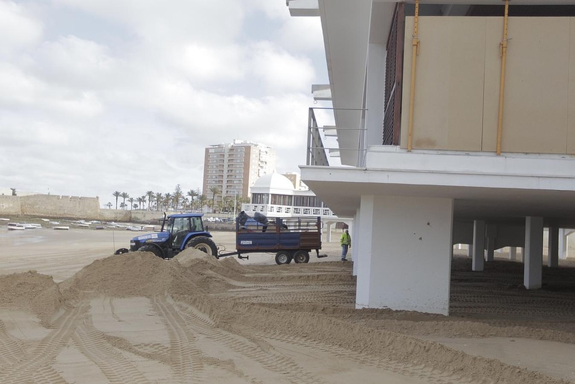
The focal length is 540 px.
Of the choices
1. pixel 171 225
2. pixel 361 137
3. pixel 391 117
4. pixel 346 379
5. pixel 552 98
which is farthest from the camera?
pixel 171 225

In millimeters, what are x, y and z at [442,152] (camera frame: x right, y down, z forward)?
(2435, -615, 8445)

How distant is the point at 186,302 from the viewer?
12000 mm

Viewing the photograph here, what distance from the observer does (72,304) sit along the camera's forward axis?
11.6 metres

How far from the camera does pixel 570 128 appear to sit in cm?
823

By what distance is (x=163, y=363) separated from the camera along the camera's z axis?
22.3 feet

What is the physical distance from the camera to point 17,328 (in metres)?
8.92

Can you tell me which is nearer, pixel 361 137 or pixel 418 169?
pixel 418 169

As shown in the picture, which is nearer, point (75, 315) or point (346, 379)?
point (346, 379)

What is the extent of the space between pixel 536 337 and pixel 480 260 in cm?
1642

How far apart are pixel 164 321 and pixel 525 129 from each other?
707 centimetres

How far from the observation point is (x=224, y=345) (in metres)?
7.87

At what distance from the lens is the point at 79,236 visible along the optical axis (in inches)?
2061

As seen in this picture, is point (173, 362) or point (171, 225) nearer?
point (173, 362)

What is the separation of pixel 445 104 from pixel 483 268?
18.4 meters

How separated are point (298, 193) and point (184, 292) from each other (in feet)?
184

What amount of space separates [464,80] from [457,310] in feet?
17.9

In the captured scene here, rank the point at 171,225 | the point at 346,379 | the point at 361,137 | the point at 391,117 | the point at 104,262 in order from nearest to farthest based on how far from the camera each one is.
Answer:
the point at 346,379 < the point at 391,117 < the point at 361,137 < the point at 104,262 < the point at 171,225

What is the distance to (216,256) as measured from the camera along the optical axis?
21.7 meters

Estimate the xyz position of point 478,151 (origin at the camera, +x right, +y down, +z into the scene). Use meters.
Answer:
(2.99, -0.64, 8.38)

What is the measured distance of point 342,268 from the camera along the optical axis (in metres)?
22.5

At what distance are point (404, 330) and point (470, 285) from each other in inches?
403

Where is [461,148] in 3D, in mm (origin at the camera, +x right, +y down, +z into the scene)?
(2732, -687, 8430)
